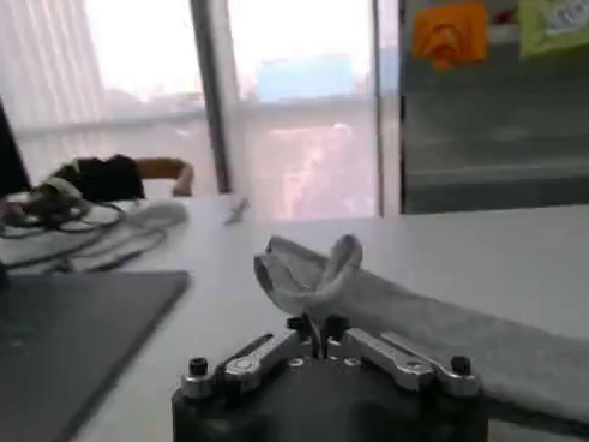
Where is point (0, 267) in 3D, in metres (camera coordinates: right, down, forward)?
(-0.375, 0.059, 0.498)

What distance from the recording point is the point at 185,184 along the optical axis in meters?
1.404

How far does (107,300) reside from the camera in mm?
414

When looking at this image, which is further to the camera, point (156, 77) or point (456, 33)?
point (156, 77)

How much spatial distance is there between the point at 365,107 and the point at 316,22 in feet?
1.274

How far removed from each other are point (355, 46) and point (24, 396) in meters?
1.599

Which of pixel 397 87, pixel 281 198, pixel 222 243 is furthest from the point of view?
pixel 281 198

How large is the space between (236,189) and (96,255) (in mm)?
1308

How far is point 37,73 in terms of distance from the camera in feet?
6.012

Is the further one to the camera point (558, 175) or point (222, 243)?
point (558, 175)

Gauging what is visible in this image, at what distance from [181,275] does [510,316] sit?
342 millimetres

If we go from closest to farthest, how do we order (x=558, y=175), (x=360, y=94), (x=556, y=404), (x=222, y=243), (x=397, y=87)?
(x=556, y=404) < (x=222, y=243) < (x=397, y=87) < (x=558, y=175) < (x=360, y=94)

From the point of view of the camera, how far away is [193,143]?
1.837 metres

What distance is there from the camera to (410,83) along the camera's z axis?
1413 millimetres

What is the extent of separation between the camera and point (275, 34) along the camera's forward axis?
5.330ft

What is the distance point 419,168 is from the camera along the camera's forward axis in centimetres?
117.7

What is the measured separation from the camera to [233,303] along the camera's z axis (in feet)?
1.350

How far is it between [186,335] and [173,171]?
1.413 m

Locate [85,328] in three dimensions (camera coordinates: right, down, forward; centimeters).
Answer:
(-19.5, 10.1, 36.6)

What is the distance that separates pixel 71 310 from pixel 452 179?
3.298 ft

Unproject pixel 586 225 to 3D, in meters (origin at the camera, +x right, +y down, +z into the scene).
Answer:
(0.385, 0.006, 0.520)

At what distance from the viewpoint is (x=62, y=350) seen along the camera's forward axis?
336mm

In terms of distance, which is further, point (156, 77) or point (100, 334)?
point (156, 77)
